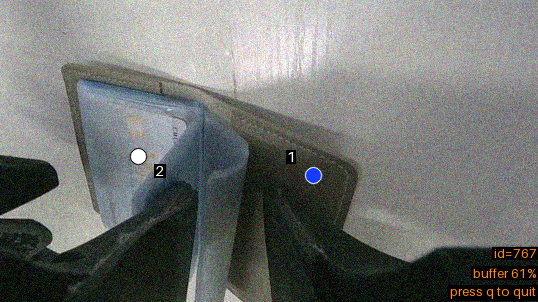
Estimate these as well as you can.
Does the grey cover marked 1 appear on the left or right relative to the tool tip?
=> Compared with the jaws, the grey cover marked 1 is off to the right.
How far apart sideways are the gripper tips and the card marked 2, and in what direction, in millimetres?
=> The side-to-side move that centers the gripper on the card marked 2 is 47mm left.
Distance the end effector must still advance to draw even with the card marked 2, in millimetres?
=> Counting only the direction the gripper points, the card marked 2 is ahead of the jaw tips by 33mm.
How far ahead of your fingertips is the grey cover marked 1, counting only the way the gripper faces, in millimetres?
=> To be level with the grey cover marked 1, the gripper must still advance 6mm.
